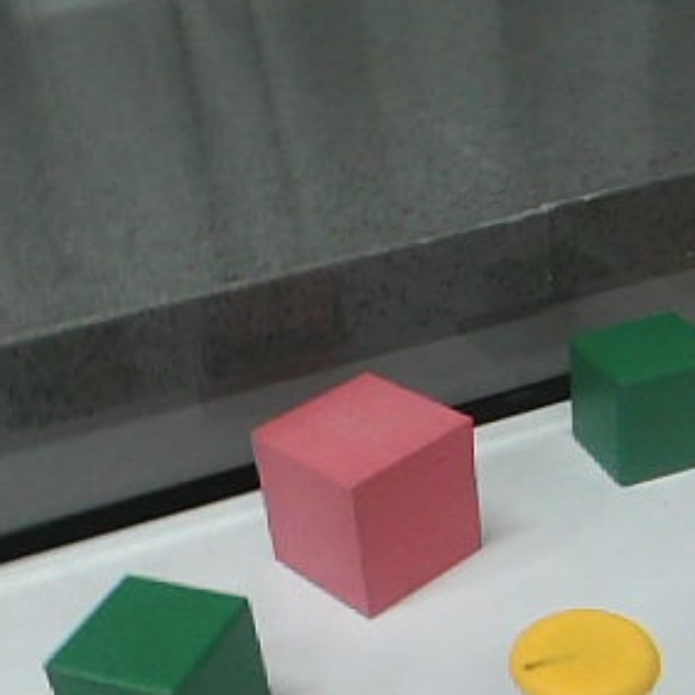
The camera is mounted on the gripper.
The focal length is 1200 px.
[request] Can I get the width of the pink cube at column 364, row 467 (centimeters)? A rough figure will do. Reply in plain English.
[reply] In reality, the pink cube at column 364, row 467 is 9 cm wide.
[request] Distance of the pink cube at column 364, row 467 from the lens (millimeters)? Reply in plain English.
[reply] The pink cube at column 364, row 467 is at a depth of 425 mm.
